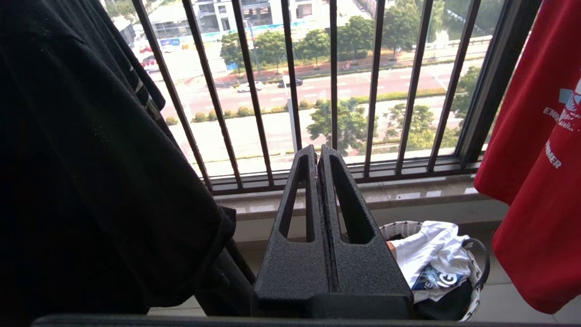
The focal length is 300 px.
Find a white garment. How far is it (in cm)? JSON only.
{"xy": [432, 259], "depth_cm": 90.7}
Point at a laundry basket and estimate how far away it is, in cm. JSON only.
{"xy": [406, 228], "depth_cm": 101.5}
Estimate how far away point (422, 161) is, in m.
1.197
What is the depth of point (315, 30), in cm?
87.4
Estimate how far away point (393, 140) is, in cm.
114.3
